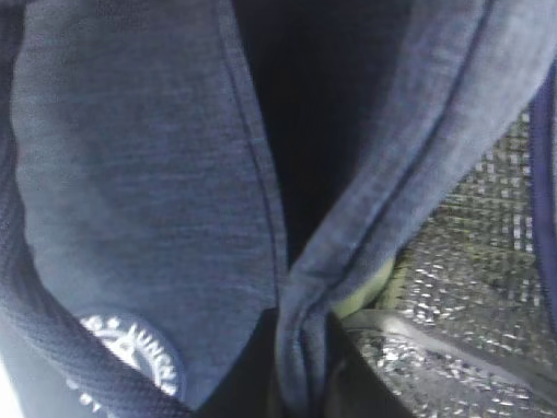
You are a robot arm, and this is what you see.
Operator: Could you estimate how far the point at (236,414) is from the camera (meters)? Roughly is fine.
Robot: 0.08
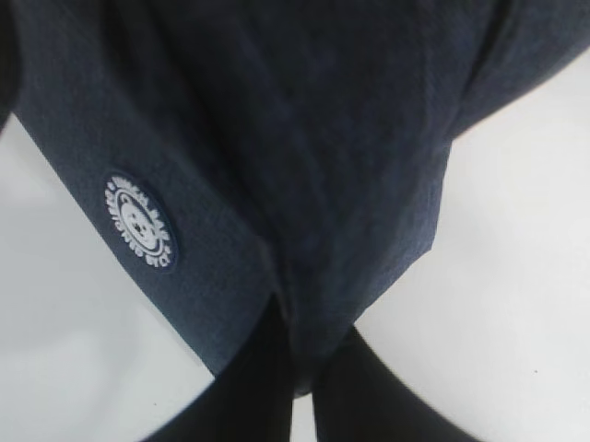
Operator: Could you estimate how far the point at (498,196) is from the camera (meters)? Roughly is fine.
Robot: 0.25
